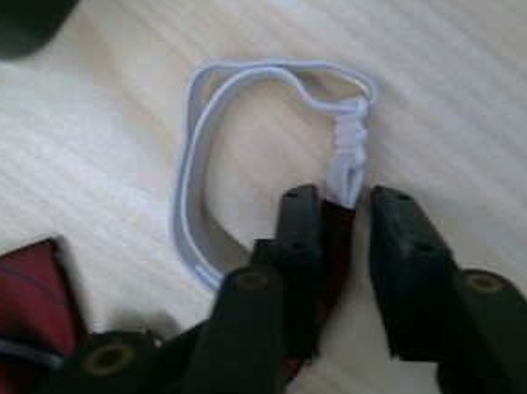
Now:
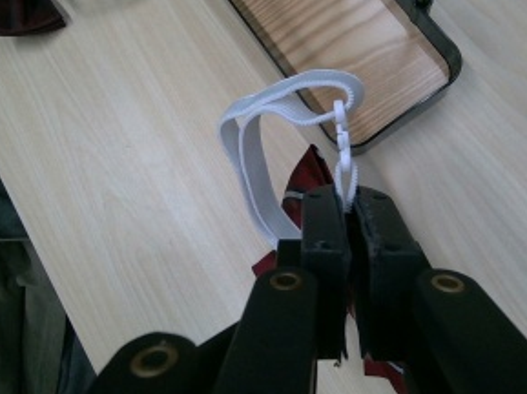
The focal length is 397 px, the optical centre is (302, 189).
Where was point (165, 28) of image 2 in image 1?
out of view
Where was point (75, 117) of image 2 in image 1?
out of view
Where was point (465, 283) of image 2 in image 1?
on the gripper
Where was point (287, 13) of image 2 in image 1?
out of view
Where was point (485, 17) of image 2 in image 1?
out of view
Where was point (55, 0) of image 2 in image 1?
out of view
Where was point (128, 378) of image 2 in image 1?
on the gripper
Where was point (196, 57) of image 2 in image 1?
out of view
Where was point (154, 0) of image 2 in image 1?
out of view
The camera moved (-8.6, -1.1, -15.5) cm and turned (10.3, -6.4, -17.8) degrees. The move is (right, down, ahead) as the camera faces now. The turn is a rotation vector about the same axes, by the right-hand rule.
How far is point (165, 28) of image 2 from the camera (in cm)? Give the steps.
In image 1: out of view, so can't triangulate
Estimated depth ≈ 30.4 cm
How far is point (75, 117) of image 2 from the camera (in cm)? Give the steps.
In image 1: out of view, so can't triangulate
Estimated depth ≈ 30.6 cm
